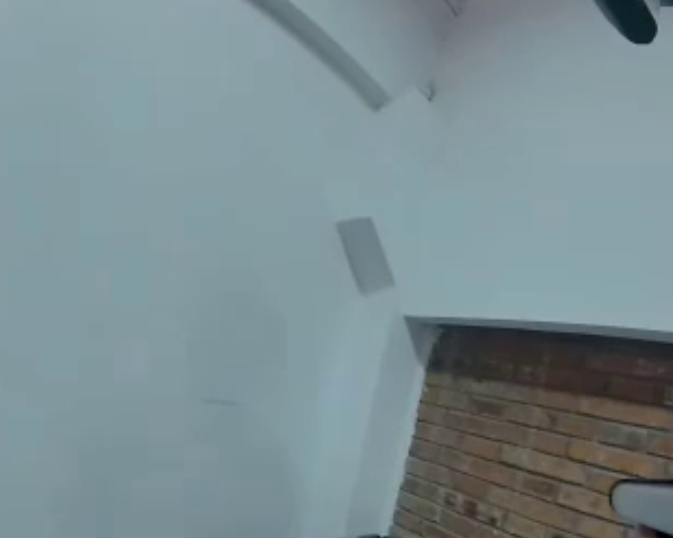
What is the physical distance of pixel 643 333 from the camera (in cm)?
51.3

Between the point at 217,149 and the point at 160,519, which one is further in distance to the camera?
the point at 217,149

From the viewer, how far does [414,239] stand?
1.058 meters

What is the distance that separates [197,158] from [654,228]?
3.430 feet

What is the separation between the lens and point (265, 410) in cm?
79.9

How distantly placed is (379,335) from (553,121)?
2.749 feet

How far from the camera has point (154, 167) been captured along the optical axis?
0.729 meters

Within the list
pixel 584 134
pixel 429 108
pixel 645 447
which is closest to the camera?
pixel 645 447

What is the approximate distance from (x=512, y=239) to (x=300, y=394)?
2.341 ft

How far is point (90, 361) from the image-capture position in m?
0.585

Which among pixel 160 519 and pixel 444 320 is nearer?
pixel 160 519

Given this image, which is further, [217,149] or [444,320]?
[444,320]

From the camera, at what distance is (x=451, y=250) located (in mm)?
941

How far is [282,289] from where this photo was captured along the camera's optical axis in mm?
893

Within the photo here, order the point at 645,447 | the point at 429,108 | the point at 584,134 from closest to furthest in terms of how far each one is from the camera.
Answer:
the point at 645,447
the point at 584,134
the point at 429,108

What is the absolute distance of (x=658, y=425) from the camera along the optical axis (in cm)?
47.2

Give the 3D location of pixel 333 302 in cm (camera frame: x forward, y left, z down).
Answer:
(98.8, 1.1, 9.9)

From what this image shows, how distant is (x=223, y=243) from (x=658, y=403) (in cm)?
109.7

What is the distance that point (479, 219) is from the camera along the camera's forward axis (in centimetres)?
91.6

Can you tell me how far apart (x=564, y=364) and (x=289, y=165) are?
91.6cm

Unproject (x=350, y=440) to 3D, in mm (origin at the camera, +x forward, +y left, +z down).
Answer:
(852, -31, 484)

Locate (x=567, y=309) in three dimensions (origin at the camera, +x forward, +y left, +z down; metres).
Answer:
(0.634, -0.512, 0.064)

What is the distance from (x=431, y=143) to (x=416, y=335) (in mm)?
755
